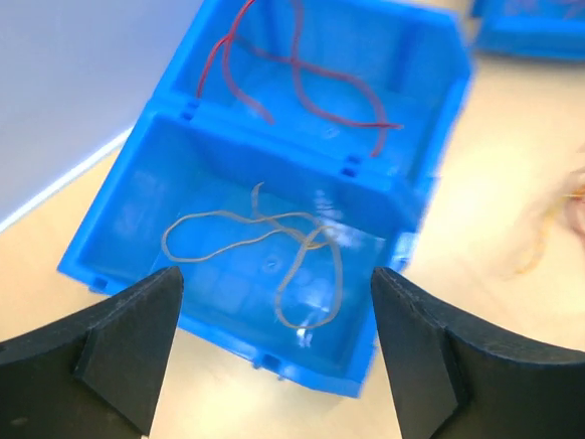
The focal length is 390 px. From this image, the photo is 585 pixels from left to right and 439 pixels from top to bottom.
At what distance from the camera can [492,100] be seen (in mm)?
420

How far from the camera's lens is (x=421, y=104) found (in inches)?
15.86

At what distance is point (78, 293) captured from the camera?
0.399m

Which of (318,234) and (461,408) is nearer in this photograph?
(461,408)

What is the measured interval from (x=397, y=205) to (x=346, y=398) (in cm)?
18.1

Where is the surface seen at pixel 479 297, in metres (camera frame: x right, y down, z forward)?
(0.175, 0.073, 0.364)

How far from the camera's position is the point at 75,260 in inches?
11.44

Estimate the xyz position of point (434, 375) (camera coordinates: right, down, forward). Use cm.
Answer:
(3.1, 3.4, 8.4)

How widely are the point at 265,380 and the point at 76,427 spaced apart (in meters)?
0.303

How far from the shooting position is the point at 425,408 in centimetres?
9.1

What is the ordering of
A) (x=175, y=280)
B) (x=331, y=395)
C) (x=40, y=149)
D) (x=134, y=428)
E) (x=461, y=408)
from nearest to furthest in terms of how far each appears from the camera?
(x=461, y=408) → (x=134, y=428) → (x=175, y=280) → (x=331, y=395) → (x=40, y=149)

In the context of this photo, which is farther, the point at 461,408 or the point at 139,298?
the point at 139,298

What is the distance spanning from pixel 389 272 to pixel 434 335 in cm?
4.9

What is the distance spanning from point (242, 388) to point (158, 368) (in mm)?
261

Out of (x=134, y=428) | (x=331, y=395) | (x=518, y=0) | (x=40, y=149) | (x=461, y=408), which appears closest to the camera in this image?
(x=461, y=408)

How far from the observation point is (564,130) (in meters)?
0.404

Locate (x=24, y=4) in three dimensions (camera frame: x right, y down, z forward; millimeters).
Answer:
(-190, -152, 280)

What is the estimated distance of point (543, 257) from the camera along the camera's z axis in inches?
14.55

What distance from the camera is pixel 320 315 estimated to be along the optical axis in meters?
0.368

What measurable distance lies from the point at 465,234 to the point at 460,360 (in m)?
0.340

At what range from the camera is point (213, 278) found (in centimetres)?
38.7

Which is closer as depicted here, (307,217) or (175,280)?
(175,280)

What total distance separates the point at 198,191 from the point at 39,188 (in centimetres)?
17.5
